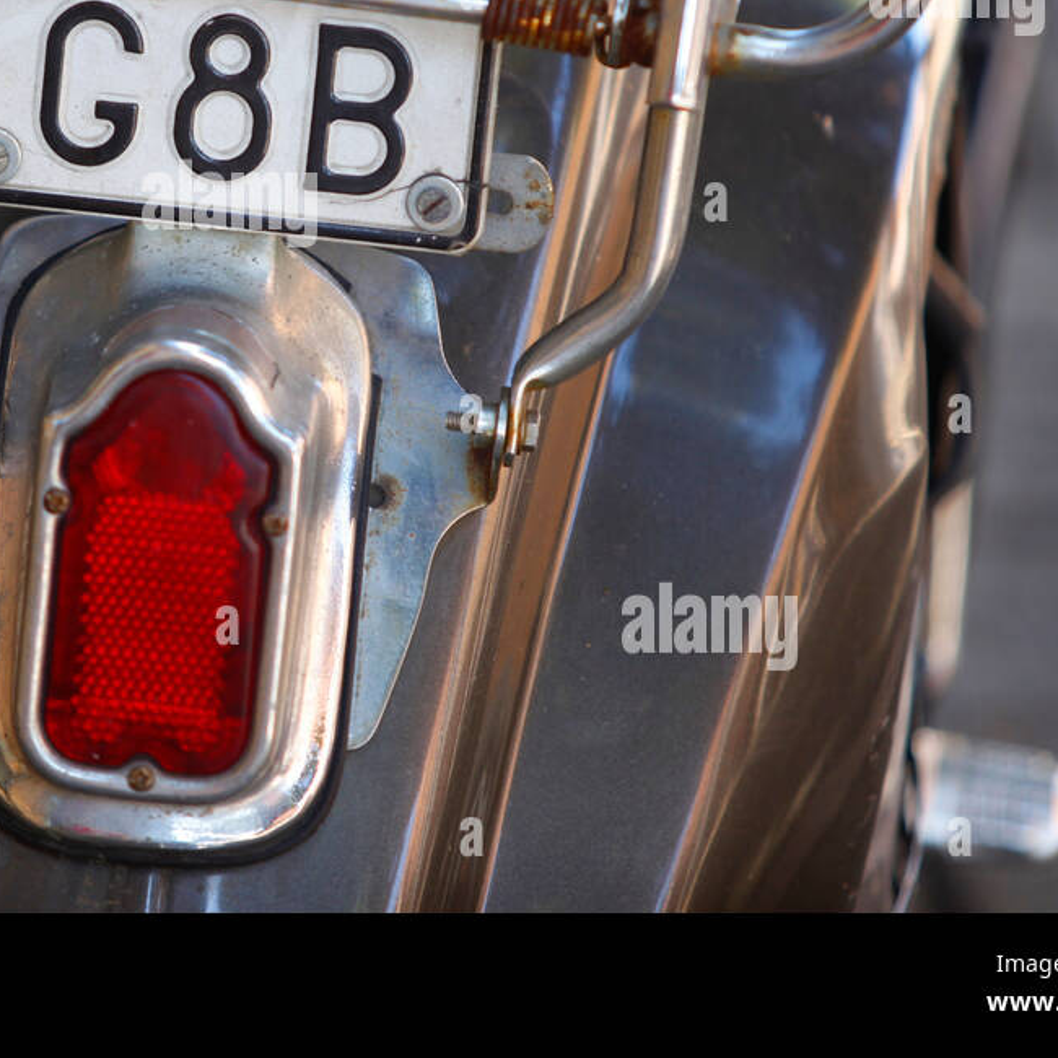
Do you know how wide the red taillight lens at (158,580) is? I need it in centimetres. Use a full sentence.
The physical width of the red taillight lens at (158,580) comes out to 5.6 cm.
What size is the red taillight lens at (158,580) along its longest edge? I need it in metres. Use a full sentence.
The maximum extent of the red taillight lens at (158,580) is roughly 0.103 m.
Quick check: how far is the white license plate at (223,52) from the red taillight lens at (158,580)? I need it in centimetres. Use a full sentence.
The actual distance between the white license plate at (223,52) and the red taillight lens at (158,580) is close to 14.3 cm.
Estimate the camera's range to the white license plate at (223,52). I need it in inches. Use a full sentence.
From where the picture was taken, the white license plate at (223,52) is about 35.2 in away.
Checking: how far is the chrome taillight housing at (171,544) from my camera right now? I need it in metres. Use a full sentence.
The chrome taillight housing at (171,544) lies at roughly 0.909 m from the camera.
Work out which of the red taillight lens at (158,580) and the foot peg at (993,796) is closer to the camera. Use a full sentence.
Measured from the camera, the closer of the red taillight lens at (158,580) and the foot peg at (993,796) is the red taillight lens.
